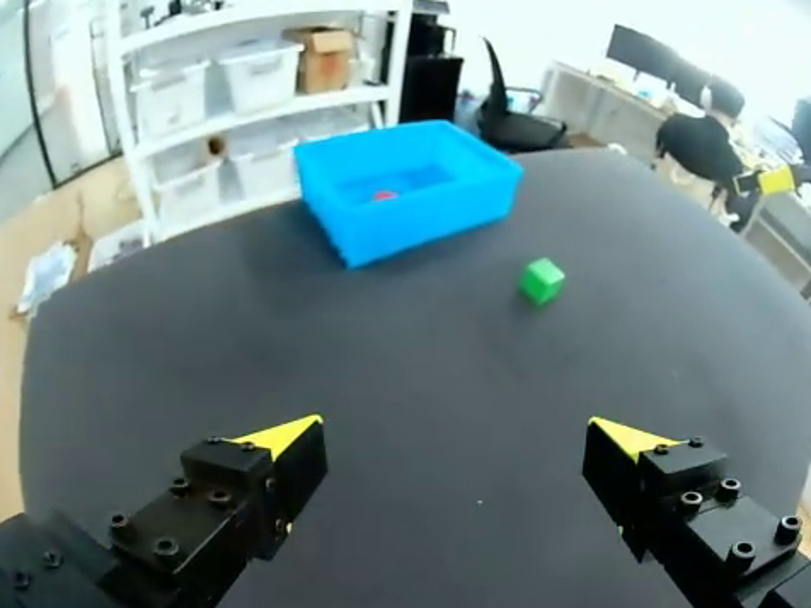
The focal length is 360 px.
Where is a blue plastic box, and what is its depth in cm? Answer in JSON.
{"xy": [433, 189], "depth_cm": 34.4}
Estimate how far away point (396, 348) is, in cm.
29.1
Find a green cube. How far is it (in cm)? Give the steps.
Position in the image: (544, 281)
Endpoints: (526, 296), (556, 266)
Apparent size = sqrt((556 - 526)^2 + (296 - 266)^2) = 42 px
Physical size: about 4.3 cm
Depth = focal length * physical size / apparent size = 360 * 4.3 / 42 = 36.9 cm
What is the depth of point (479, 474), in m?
0.228
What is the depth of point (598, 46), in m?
2.421
